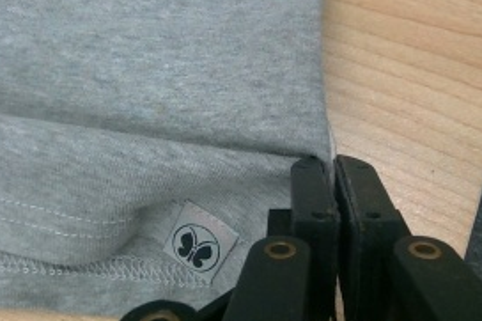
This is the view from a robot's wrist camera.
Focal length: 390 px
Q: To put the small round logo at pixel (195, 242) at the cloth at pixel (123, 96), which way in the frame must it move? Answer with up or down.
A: up
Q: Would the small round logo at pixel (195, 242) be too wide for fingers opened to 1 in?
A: no
